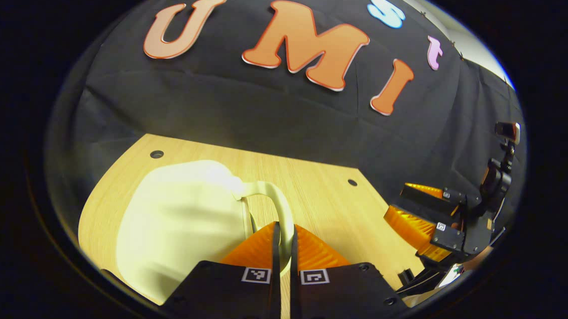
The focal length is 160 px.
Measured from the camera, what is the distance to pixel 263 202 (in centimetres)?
49.1

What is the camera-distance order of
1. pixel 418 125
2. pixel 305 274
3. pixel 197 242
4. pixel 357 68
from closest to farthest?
pixel 305 274 → pixel 197 242 → pixel 357 68 → pixel 418 125

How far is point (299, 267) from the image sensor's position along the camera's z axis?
73mm

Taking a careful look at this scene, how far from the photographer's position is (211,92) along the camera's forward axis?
46.6cm

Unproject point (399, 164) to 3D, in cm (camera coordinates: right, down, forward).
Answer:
(60.4, 3.1, 68.7)

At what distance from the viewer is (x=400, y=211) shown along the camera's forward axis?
15.5cm

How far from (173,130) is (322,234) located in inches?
28.07

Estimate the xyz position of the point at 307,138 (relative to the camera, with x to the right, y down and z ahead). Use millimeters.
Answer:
(99, -101, 661)

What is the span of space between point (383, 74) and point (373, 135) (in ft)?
1.11

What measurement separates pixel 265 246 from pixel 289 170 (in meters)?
0.58

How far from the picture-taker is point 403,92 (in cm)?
53.5

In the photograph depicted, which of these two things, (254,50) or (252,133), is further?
(252,133)

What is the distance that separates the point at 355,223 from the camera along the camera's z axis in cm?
49.5

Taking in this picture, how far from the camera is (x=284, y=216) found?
133 mm

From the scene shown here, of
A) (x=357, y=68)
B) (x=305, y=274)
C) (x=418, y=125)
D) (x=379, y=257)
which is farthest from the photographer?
(x=418, y=125)

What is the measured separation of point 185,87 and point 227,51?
20.2cm

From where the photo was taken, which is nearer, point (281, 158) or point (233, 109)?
point (233, 109)

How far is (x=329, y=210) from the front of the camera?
53.0 cm

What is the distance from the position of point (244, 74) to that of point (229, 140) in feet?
0.99

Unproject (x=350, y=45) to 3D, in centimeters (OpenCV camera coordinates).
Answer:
(22.6, -44.2, 38.3)

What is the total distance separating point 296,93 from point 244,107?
0.19 meters

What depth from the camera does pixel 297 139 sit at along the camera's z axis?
660mm
